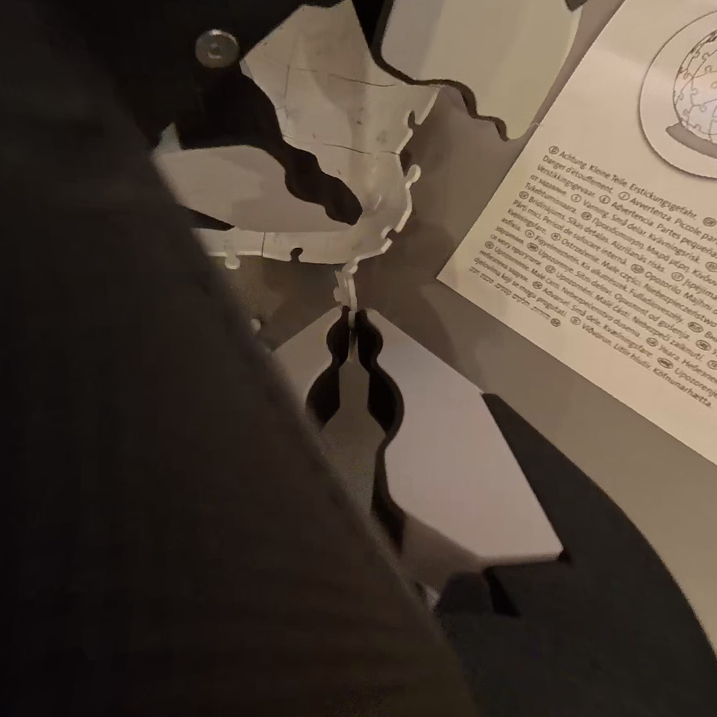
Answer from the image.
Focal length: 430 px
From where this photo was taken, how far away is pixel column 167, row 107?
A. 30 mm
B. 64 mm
B
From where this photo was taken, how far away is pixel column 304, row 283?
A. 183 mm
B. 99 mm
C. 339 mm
A
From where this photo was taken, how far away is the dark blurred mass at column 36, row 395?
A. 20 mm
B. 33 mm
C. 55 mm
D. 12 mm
B
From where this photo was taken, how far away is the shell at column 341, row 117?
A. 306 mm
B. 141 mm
B
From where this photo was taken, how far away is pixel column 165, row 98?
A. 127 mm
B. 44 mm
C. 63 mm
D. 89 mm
C
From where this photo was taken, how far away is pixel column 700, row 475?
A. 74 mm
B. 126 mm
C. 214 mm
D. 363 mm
B
